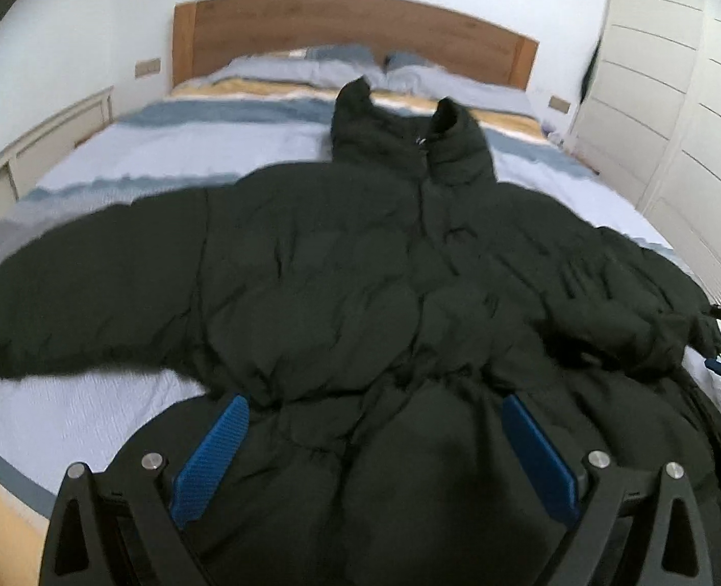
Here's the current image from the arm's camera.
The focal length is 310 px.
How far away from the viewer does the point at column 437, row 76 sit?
107.2 cm
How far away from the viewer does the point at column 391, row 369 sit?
17.3 cm
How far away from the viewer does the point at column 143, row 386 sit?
18.4 cm
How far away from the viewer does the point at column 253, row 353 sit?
15.9 cm
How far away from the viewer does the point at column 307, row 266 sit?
24.1 cm
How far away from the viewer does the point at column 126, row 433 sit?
15.6 cm
